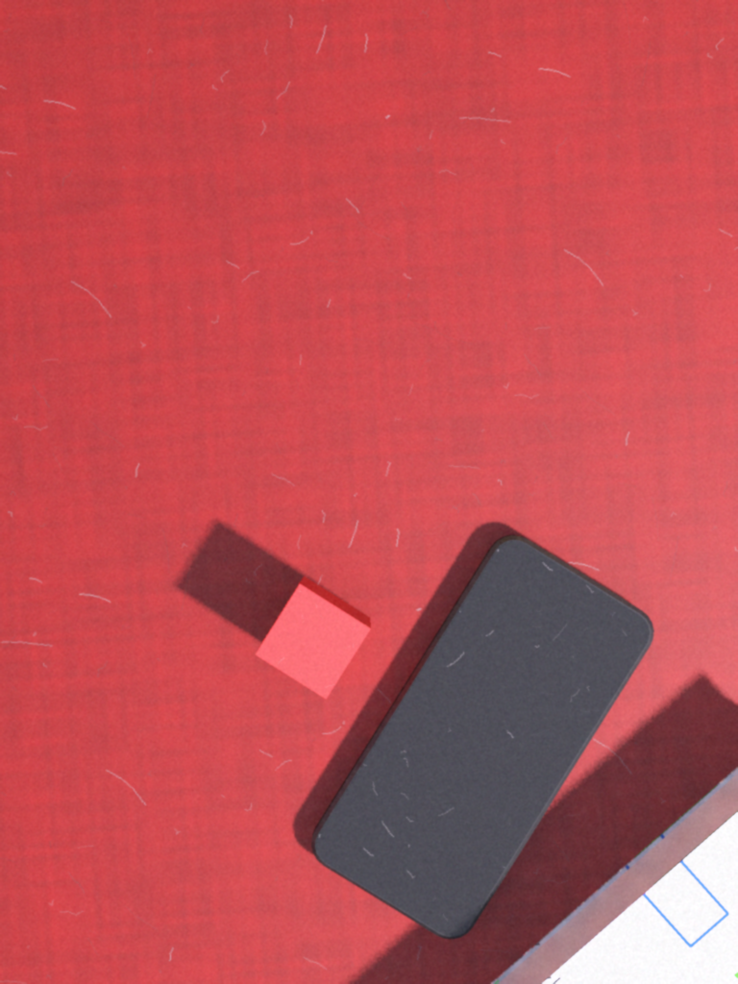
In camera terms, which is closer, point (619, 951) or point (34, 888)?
point (619, 951)

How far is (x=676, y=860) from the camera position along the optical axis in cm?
46.4

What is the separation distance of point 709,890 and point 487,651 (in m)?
0.11

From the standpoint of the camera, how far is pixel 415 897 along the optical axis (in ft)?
1.58

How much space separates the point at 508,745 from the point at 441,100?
9.38 inches

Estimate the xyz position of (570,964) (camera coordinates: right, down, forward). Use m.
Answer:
(0.071, 0.166, 0.458)

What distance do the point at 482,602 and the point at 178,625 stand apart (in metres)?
0.11

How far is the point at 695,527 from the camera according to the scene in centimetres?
48.5

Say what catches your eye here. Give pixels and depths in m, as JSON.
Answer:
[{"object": "cube", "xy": [314, 637], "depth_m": 0.457}]

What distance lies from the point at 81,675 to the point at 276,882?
0.11 meters

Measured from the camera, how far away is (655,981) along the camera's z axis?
0.46 metres

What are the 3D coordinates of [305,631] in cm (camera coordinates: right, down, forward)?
(-2.2, 4.9, 45.7)

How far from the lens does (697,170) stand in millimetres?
481

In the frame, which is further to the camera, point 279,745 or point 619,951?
point 279,745

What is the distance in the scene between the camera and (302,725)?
1.599 feet

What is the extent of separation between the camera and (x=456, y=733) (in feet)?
1.57

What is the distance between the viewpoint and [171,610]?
1.594 ft
